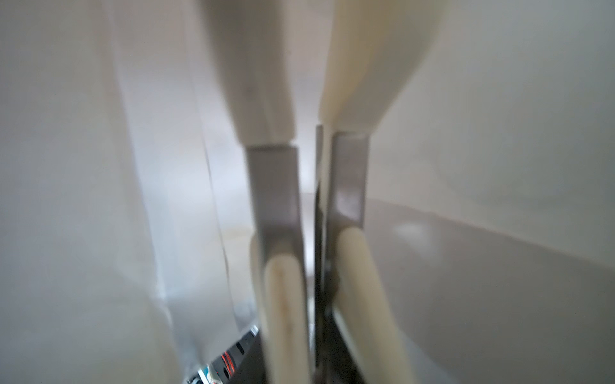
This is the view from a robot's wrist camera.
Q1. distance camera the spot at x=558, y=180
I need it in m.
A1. 0.134

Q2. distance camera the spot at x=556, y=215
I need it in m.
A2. 0.133

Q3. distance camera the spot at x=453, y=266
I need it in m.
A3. 0.159

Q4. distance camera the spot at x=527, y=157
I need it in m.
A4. 0.142

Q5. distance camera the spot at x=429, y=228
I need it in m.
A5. 0.169

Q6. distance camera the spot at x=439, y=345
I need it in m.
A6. 0.160

